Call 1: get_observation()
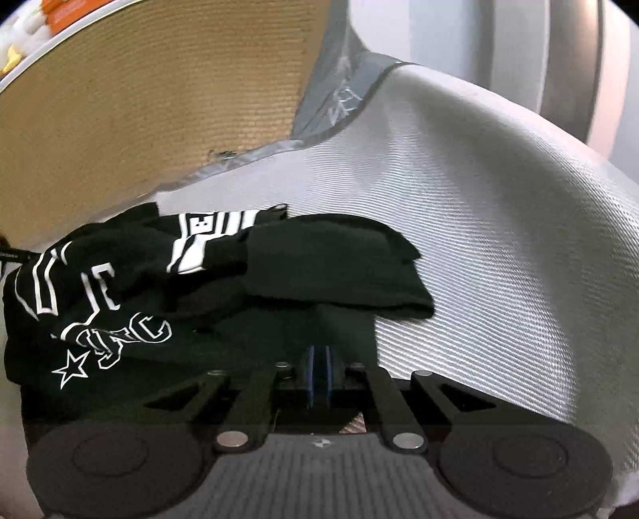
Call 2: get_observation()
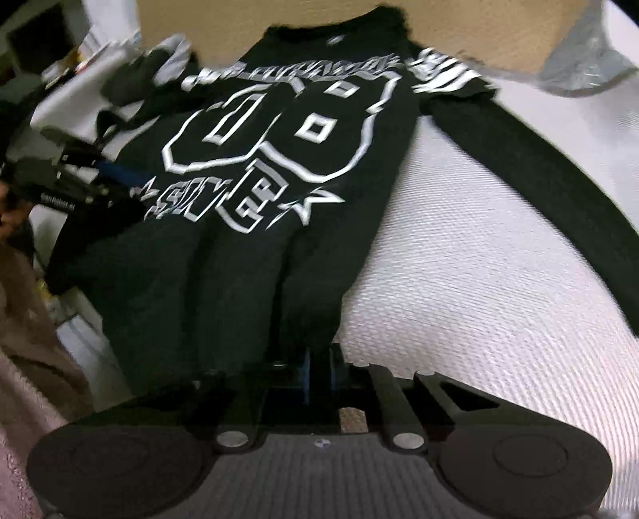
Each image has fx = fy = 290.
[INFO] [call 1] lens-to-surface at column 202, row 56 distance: 13 inches
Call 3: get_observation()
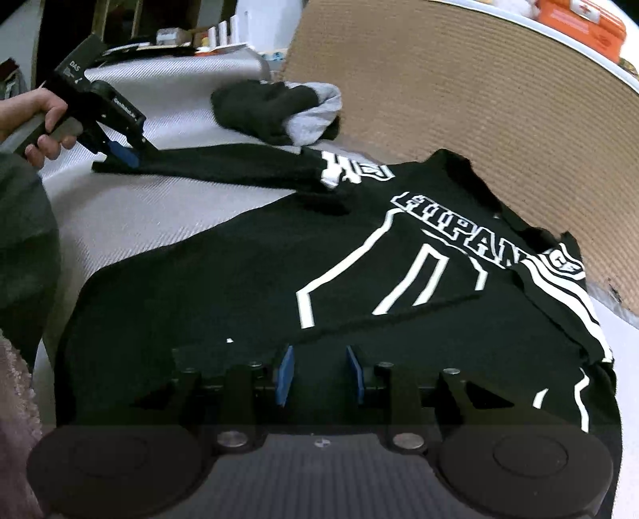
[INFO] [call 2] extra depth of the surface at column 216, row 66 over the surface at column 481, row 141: 14 inches
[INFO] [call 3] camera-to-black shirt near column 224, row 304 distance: 8 inches
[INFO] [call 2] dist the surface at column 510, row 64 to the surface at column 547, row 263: 16 inches
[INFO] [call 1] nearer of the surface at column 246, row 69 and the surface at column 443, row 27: the surface at column 246, row 69
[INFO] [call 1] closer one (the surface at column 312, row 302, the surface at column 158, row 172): the surface at column 312, row 302
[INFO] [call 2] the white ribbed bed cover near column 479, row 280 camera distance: 7 inches
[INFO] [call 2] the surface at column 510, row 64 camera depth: 12 inches
